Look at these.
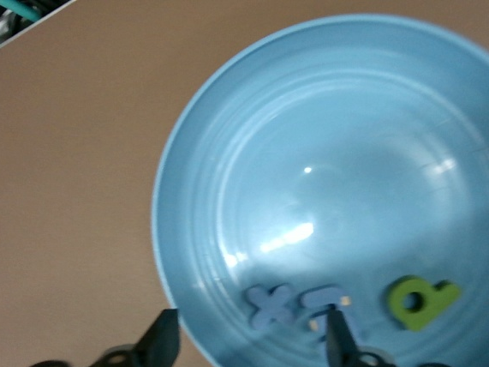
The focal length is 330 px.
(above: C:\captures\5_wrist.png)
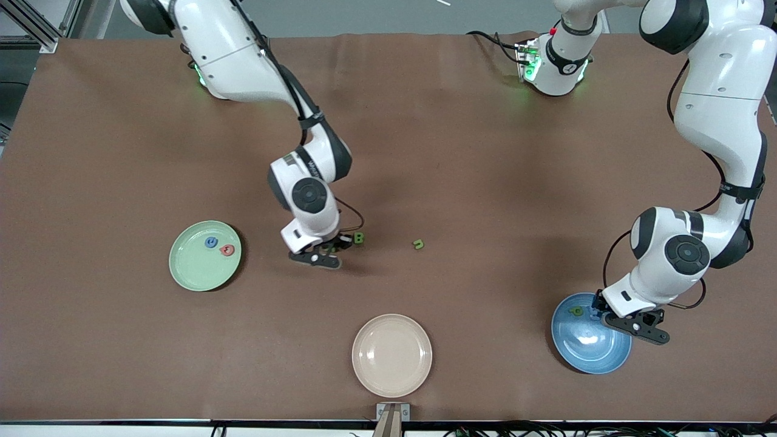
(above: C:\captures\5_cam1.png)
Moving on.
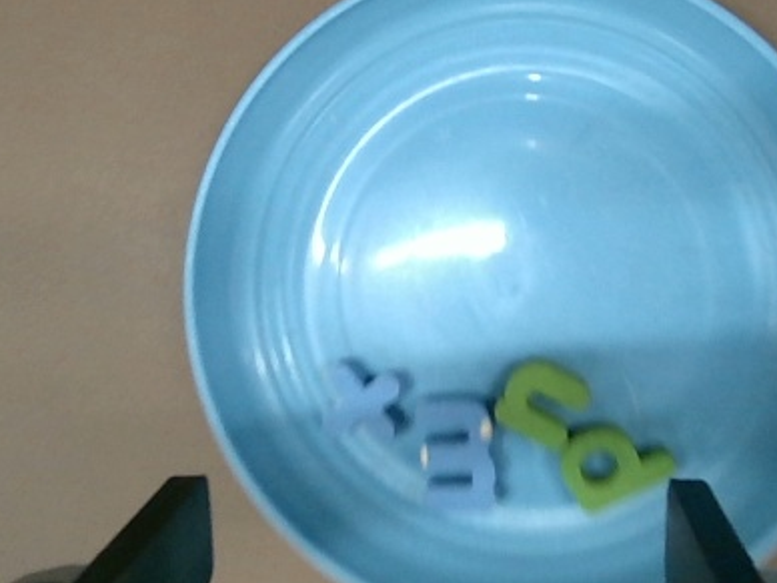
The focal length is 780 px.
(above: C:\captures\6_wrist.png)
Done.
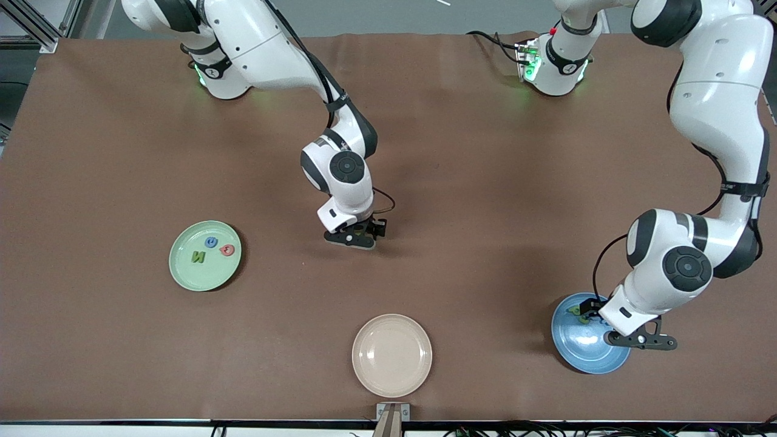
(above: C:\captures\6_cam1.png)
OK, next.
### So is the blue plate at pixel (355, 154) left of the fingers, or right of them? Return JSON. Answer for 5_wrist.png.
{"estimate": "right"}

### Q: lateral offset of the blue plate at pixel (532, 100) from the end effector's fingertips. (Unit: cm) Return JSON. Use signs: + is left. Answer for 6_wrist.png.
{"left_cm": -2.4}

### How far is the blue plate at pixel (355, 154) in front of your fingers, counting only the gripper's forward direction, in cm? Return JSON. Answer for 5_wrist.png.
{"estimate_cm": 2.7}

